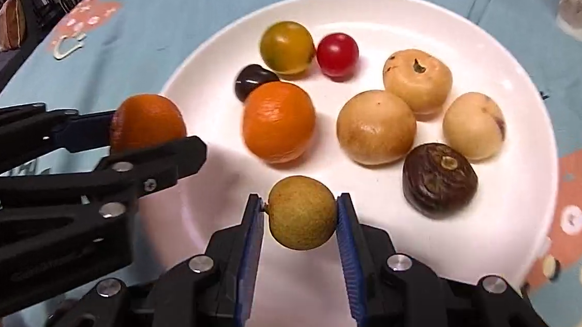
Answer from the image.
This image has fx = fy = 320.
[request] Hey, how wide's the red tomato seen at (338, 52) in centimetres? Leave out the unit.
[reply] 2.9
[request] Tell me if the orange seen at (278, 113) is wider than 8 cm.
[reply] Nope
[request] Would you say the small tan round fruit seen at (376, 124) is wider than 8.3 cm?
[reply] Nope
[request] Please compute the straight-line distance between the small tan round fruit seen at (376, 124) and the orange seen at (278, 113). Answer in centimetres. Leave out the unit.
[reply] 5.2
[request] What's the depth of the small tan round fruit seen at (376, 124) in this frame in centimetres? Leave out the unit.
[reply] 16.7
